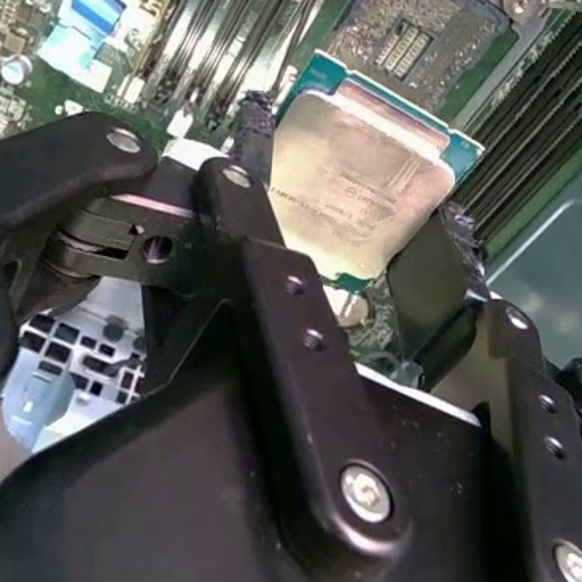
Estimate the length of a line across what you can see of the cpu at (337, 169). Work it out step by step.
True span ≈ 4.2 cm
Edges: (275, 130), (423, 223)
Span in the image = √((423 - 275)² + (223 - 130)²) = 175 px
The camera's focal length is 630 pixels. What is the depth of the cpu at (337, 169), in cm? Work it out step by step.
Depth = focal length × true span / span in the image = 630 × 4.2 / 175 = 15.1 cm
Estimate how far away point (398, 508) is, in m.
0.062
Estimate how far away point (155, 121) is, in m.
0.230
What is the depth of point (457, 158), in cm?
14.5
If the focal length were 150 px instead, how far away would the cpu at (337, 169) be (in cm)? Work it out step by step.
Depth = focal length × true span / span in the image = 150 × 4.2 / 175 = 3.6 cm
